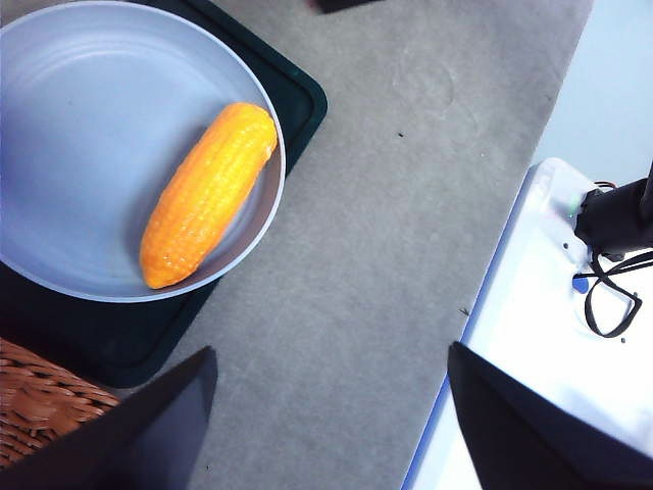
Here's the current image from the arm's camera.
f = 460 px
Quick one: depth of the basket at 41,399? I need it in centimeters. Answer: 24.1 cm
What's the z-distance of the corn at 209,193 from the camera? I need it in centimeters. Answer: 29.3 cm
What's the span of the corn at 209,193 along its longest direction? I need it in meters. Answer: 0.138 m
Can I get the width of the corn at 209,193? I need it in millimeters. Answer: 46 mm
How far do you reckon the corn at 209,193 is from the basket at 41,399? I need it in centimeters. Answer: 14.4 cm
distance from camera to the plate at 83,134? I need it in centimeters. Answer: 31.4 cm
